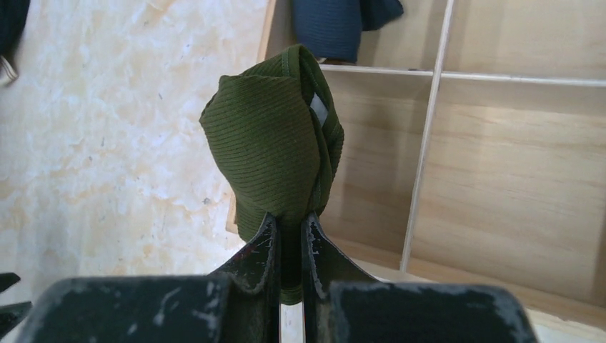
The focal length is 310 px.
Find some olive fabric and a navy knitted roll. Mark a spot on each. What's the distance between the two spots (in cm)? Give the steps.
Olive fabric: pixel (274, 146), depth ≈ 12.5 cm
Navy knitted roll: pixel (331, 21), depth ≈ 18.8 cm
Offset in the image plane ≈ 8.7 cm
Depth offset = 18.8 - 12.5 = 6.3 cm
Straight-line distance = √(offset in the image plane² + depth offset²) = √(8.7² + 6.3²) = 10.7 cm
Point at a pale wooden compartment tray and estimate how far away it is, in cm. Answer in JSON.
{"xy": [468, 201], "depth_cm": 19.6}
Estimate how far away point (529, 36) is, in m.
0.188
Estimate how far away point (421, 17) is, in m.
0.212
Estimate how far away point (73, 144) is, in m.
0.350
